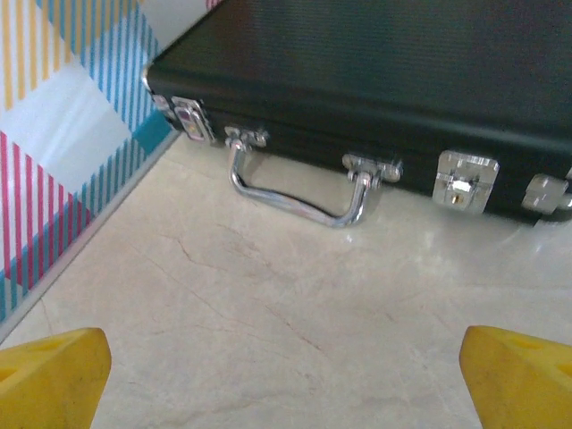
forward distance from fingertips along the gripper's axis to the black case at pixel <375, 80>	5.6 inches
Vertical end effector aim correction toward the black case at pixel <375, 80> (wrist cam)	up
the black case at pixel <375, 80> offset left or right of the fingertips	right by 2.1 inches
